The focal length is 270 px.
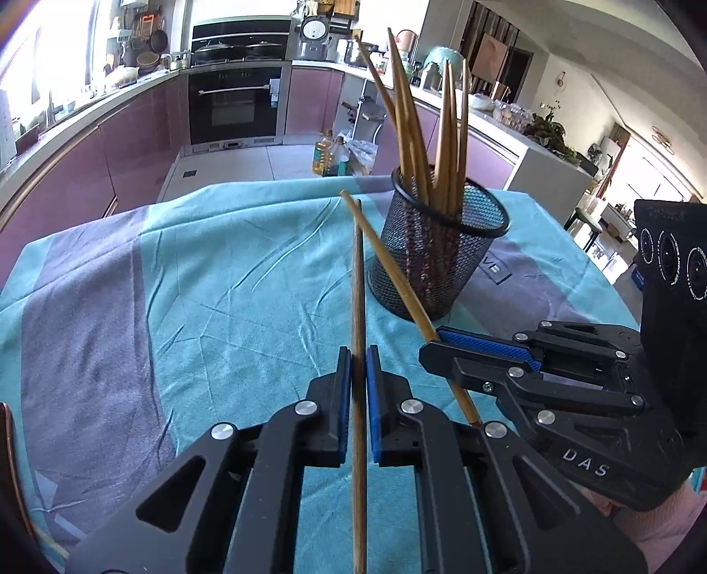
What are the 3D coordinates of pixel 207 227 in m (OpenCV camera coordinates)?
(-0.136, -0.054, 0.219)

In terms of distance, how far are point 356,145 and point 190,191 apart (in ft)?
3.62

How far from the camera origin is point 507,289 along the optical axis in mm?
259

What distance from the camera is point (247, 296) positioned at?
0.19 m

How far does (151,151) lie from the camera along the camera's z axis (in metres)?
1.05

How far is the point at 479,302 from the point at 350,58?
2101 millimetres

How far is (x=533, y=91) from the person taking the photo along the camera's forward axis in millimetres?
2808

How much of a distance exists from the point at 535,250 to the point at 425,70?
1.20 m

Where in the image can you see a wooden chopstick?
(357, 274)

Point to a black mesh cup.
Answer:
[435, 252]

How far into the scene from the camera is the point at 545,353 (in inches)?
4.41

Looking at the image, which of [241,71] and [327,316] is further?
[241,71]

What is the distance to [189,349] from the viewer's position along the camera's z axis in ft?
0.51

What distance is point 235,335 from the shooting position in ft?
0.56

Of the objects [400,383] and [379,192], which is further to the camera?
[379,192]

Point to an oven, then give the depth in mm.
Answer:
(234, 104), 1622 mm

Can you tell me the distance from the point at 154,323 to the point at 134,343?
2.3cm

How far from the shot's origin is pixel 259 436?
6.4cm

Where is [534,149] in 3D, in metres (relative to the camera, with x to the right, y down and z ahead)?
(0.516, -0.396, 0.588)

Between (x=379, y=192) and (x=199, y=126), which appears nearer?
(x=379, y=192)
